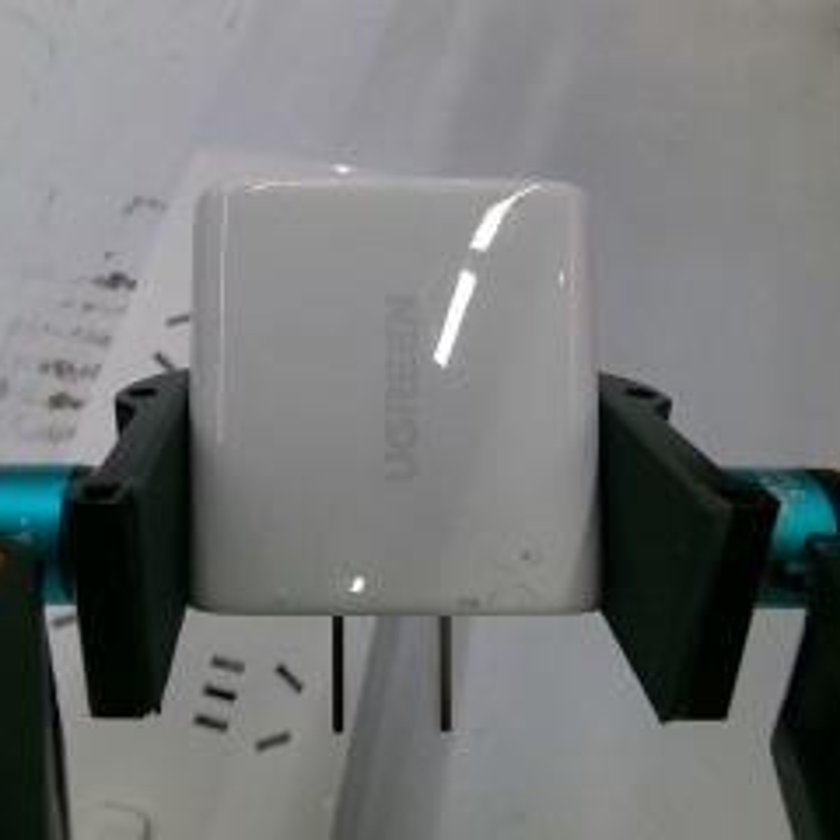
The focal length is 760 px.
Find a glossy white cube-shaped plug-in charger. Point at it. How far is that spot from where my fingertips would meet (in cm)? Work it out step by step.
Where the fingertips would meet: at (380, 470), depth ≈ 11.4 cm
Glossy white cube-shaped plug-in charger: at (393, 376), depth ≈ 7.5 cm
Forward = object depth - fingertip depth = 7.5 - 11.4 = -3.9 cm
Right of the fingertips ≈ -0.2 cm
Down from the fingertips ≈ -1.2 cm
Total distance = √(forward² + right² + down²) = √((-3.9)² + (-0.2)² + (-1.2)²) = 4.1 cm
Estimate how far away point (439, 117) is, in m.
0.276
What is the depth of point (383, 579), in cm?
7.6
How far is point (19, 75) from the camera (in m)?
0.294
